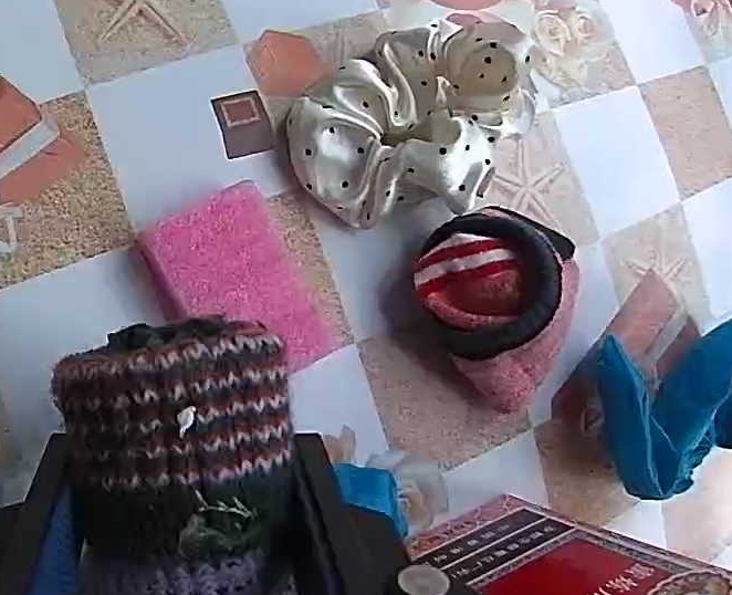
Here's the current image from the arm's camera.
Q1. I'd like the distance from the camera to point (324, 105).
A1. Approximately 9.6 inches.

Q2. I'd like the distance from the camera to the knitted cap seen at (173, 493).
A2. Approximately 3.5 inches.

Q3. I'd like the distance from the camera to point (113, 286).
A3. Approximately 9.2 inches.

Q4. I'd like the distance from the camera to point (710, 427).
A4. Approximately 11.3 inches.

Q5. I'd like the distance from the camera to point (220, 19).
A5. Approximately 10.0 inches.

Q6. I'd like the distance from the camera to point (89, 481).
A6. Approximately 3.6 inches.

